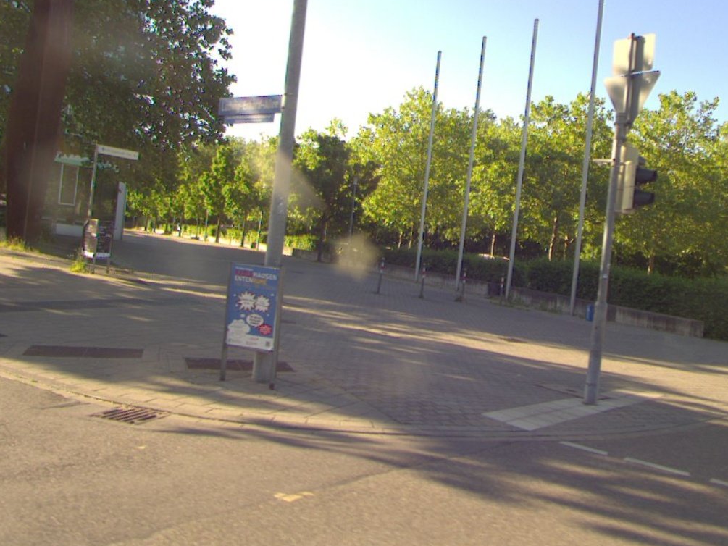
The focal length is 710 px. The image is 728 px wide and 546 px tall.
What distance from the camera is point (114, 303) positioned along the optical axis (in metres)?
13.9

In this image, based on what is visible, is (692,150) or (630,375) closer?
(630,375)

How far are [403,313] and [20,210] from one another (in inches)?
513

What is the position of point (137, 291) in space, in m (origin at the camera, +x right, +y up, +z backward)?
(-4.85, -0.39, -16.12)

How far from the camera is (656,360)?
14.1m

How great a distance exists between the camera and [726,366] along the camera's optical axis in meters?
14.3

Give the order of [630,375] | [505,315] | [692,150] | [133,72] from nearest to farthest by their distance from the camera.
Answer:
[630,375], [505,315], [133,72], [692,150]

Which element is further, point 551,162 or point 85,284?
point 551,162

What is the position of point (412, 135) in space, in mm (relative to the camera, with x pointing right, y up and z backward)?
(3965, 10651, -57177)

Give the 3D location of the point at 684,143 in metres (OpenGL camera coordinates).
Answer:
(19.15, 7.46, -40.97)

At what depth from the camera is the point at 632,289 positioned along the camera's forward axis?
2239 centimetres

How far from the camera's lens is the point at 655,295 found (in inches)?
847

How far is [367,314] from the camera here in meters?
16.5

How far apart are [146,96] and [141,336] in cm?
1889

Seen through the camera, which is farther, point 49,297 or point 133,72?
point 133,72

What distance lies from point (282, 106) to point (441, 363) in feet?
15.2

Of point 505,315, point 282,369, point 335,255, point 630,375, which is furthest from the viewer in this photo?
point 335,255

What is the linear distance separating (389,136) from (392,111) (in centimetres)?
257

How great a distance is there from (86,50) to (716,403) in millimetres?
24977

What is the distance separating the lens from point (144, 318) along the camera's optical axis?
482 inches

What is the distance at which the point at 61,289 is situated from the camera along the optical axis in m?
15.4

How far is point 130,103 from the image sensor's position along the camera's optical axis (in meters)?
27.9

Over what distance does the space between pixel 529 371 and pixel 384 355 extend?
88.8 inches
